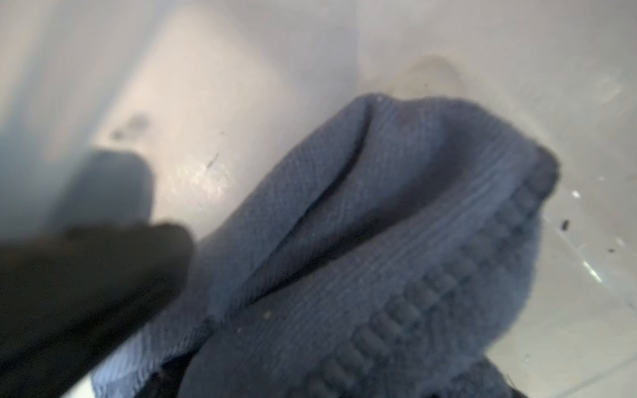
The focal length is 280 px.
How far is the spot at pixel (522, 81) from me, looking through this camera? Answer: The depth is 3.4 inches.
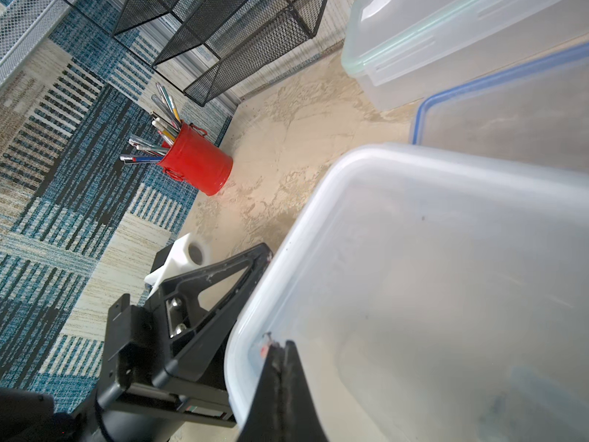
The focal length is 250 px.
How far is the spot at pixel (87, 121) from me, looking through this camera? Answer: The depth is 19.3 inches.
